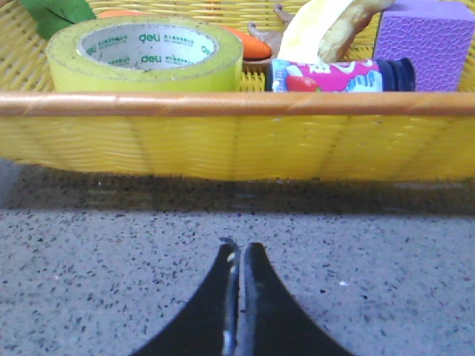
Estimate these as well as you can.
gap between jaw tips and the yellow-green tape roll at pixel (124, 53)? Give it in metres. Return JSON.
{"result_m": 0.192}
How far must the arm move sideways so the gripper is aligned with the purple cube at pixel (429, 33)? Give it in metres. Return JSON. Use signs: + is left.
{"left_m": -0.132}
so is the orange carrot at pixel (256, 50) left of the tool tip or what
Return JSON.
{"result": false}
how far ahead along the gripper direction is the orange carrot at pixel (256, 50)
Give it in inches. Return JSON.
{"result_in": 8.9}
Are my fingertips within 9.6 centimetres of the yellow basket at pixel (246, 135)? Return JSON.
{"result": true}
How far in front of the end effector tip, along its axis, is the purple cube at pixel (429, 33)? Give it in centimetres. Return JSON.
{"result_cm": 16.9}
